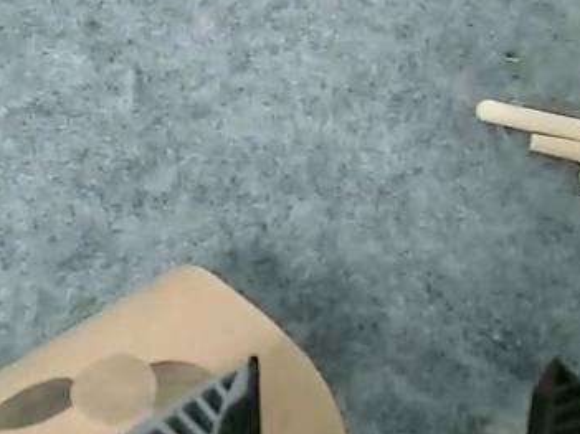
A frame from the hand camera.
What is the distance between the camera and the spot at pixel column 265, row 127 in metres? Leave out the unit.
Answer: 0.185
I want to know how far the spot at pixel column 380, row 385 is from the camera. I need it in metres. Leave out the unit.
Answer: 0.168
Tell me the distance from the camera to the spot at pixel column 382, row 83. I need it in metres. Leave out the unit.
Answer: 0.187
For this image, determine the depth of the spot at pixel column 23, row 141. I need it in metres. Leave out the unit.
Answer: 0.185
So how far away from us is the spot at pixel column 171, row 428 in this picture in metres? Leave out the unit.
Answer: 0.104
Tell me the distance between the spot at pixel column 319, row 40 and the spot at pixel column 23, row 141. I need it in metres. Leave out the unit.
Answer: 0.077
What's the straight distance from the spot at pixel column 382, row 83 over to the spot at pixel column 273, row 317 in metres? Leave out the unit.
Answer: 0.064
depth of the spot at pixel column 319, row 40
I need it in metres. Leave out the unit.
Answer: 0.190
